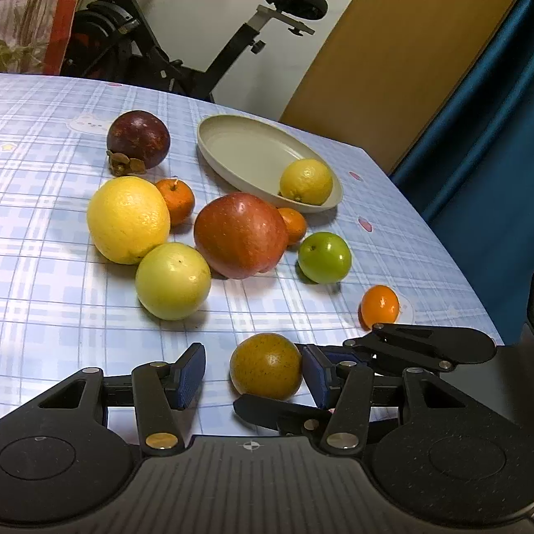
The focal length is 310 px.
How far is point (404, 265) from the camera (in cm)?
37.6
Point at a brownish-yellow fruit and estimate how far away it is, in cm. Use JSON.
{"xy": [266, 366], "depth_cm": 14.8}
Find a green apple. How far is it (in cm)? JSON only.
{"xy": [324, 257], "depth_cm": 24.9}
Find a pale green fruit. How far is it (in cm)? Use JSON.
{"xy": [172, 281], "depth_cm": 16.3}
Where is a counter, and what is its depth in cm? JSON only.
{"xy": [11, 185], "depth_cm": 19.3}
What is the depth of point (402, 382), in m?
0.090
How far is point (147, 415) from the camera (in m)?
0.071
